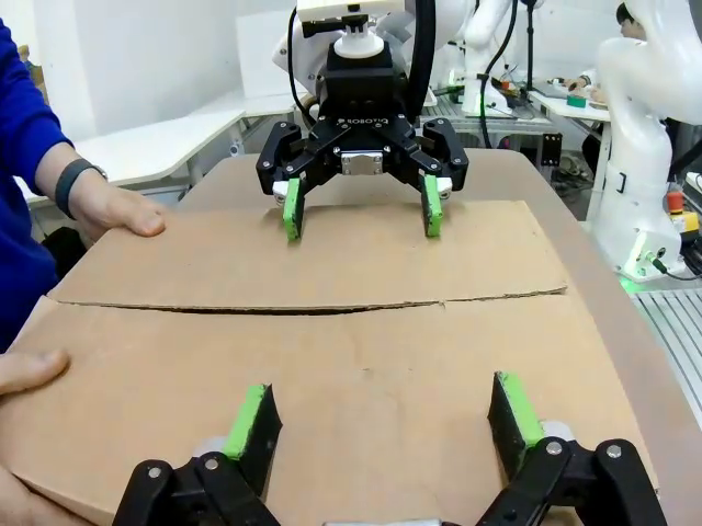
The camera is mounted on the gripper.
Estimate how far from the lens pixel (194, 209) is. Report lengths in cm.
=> The camera is 56 cm from pixel (194, 209).
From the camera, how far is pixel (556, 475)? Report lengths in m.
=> Pixel (556, 475) sits about 0.08 m away.
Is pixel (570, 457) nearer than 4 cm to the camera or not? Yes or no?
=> No
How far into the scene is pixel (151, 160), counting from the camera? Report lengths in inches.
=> Roughly 32 in.
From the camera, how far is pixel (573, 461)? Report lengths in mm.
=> Somewhere near 85 mm.
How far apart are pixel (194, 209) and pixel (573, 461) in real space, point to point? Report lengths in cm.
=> Around 57 cm.
